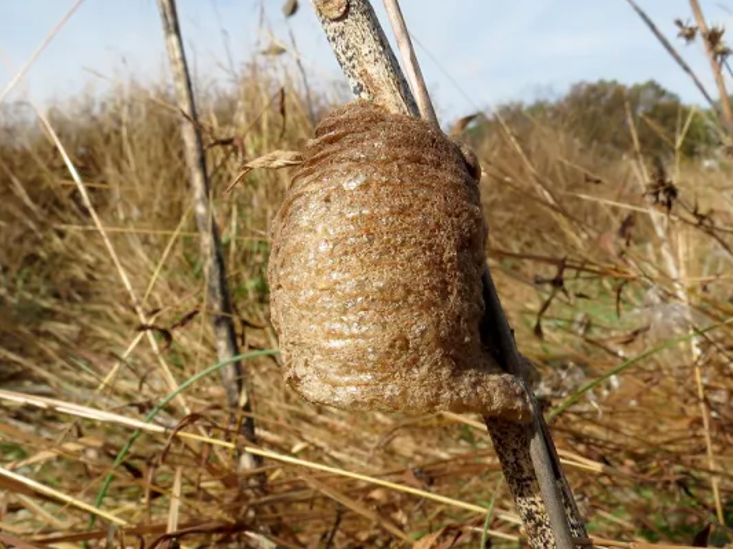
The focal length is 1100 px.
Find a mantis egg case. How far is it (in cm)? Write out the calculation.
Pixel: (384, 271)
Edge pixels: (351, 103), (414, 412)
Apparent span = √((414 − 351)² + (412 − 103)²) = 315 px
Actual span ≈ 2.9 cm
Distance = focal length × actual span ÷ apparent span = 1100 × 2.9 ÷ 315 = 10.1 cm
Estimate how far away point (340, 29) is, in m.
0.11
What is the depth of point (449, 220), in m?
0.10
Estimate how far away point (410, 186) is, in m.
0.10
